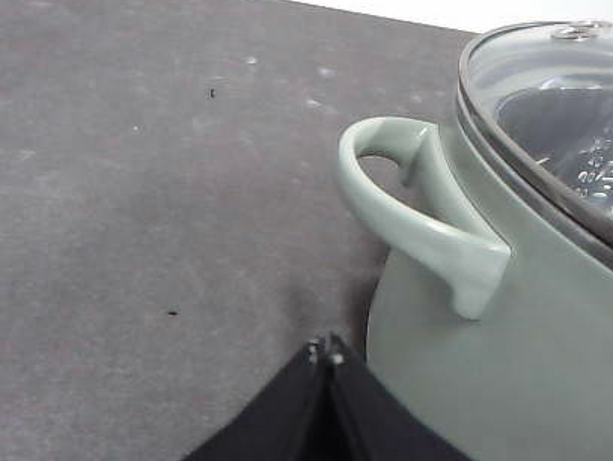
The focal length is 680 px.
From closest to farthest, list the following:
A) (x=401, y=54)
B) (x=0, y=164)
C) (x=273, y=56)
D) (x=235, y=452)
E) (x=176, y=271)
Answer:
1. (x=235, y=452)
2. (x=176, y=271)
3. (x=0, y=164)
4. (x=273, y=56)
5. (x=401, y=54)

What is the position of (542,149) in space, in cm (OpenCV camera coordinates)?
(10.1, -3.5, 29.0)

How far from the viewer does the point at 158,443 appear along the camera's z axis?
0.829 ft

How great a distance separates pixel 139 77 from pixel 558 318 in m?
0.409

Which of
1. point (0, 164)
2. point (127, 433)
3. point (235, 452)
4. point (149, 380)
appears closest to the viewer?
point (235, 452)

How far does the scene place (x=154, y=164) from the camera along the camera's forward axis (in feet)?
1.348

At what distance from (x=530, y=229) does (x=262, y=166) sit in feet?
0.922

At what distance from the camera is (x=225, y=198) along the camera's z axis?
395 mm

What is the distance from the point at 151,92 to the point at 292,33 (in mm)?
212

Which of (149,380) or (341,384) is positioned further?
(149,380)

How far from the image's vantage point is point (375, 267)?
36.4cm

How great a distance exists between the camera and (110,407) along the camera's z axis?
0.261 meters

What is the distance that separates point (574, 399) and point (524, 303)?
0.027 meters

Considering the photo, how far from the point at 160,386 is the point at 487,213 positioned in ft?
0.508

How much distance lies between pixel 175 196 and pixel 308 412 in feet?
0.970

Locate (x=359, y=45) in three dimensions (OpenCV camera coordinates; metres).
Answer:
(0.051, -0.180, 0.663)

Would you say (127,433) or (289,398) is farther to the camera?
(127,433)

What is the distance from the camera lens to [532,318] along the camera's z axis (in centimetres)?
17.5

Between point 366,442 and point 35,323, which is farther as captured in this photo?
point 35,323

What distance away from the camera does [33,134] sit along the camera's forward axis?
41.3cm

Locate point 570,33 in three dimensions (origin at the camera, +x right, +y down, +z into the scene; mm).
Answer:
(110, -82, 282)

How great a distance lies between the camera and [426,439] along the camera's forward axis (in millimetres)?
90

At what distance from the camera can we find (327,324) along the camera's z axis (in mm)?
320
